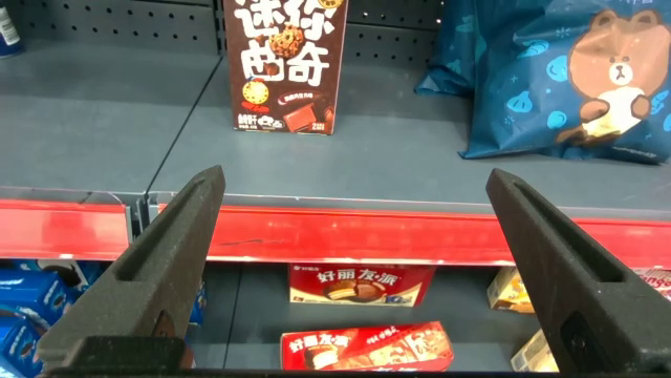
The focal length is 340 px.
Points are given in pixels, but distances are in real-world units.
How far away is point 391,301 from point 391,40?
467 millimetres

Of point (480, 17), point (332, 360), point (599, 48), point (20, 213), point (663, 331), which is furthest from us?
point (332, 360)

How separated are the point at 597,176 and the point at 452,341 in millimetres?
432

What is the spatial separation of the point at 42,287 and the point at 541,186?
0.683 m

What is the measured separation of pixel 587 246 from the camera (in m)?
0.087

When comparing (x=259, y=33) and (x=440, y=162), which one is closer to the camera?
(x=259, y=33)

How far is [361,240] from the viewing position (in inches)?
10.02

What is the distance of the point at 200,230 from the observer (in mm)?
102

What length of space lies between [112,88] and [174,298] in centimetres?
36.0

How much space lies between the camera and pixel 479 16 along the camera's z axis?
0.366m

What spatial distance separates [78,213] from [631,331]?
278 millimetres

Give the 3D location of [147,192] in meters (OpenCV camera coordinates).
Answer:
(-0.129, 0.001, 0.235)

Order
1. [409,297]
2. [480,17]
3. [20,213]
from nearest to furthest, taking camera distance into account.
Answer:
1. [20,213]
2. [480,17]
3. [409,297]

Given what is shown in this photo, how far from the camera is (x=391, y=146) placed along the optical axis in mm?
324

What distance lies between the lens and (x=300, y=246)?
25.0cm

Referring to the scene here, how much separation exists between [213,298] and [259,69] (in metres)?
0.518

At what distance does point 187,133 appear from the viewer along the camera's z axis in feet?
0.986

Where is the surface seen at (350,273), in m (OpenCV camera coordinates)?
(0.031, 0.149, 0.615)

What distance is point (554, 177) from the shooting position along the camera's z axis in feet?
0.980

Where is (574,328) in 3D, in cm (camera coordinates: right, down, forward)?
(5.6, 3.2, 7.9)

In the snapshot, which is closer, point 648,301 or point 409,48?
point 648,301

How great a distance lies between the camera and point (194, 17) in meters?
0.432

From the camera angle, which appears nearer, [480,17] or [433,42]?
[480,17]
